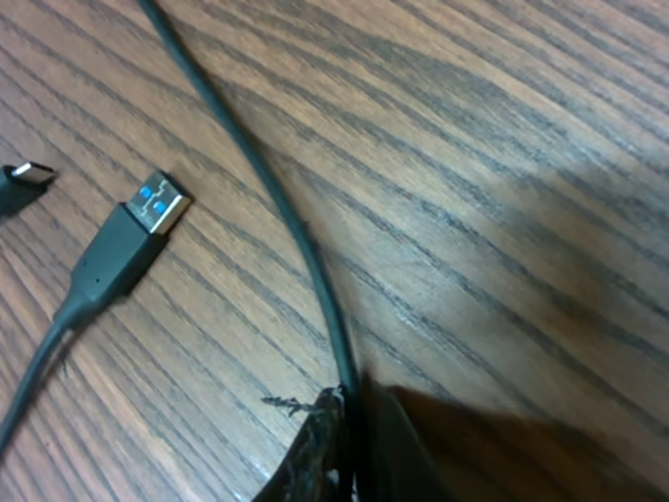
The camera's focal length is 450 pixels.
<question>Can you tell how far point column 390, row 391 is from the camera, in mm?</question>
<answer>99 mm</answer>
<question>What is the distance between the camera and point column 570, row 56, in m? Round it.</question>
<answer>0.09 m</answer>
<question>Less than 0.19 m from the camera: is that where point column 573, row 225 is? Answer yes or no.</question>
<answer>Yes</answer>
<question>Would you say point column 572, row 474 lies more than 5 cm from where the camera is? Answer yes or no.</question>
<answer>Yes</answer>
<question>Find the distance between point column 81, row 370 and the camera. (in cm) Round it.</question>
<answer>14 cm</answer>
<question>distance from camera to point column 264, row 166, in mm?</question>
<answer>113 mm</answer>
